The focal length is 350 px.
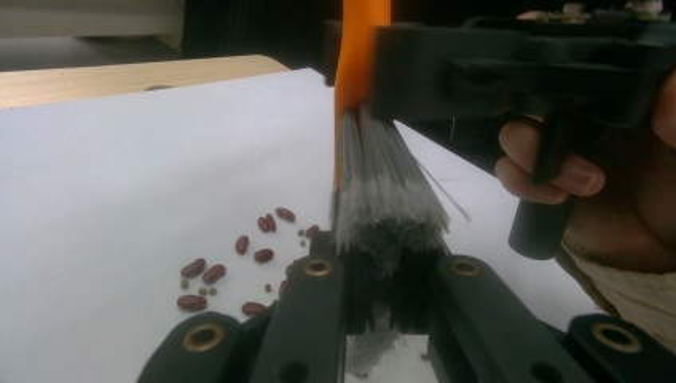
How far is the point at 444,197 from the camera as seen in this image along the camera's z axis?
0.407 meters

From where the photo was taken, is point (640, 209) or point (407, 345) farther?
point (407, 345)

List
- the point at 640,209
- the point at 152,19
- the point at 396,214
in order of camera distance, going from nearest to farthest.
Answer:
the point at 396,214
the point at 640,209
the point at 152,19

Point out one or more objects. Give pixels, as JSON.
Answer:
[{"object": "brush handle", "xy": [356, 48]}]

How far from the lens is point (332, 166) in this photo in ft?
1.227

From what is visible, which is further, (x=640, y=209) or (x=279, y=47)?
(x=279, y=47)

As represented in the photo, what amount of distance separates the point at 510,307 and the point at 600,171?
109 mm

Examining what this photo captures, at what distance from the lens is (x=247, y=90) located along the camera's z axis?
448mm

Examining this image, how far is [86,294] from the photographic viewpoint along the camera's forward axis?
193 millimetres

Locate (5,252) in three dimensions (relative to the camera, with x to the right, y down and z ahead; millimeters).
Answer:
(-190, 35, 196)

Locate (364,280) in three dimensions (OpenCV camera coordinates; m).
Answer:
(0.006, 0.020, 0.080)

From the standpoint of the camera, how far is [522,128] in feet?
0.465

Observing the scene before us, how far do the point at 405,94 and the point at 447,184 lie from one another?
35.5 centimetres

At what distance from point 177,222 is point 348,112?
0.198m

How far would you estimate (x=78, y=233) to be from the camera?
21.9cm

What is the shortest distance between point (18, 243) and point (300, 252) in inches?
6.79

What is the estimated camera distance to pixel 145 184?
0.270 m

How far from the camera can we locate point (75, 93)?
14.20 inches
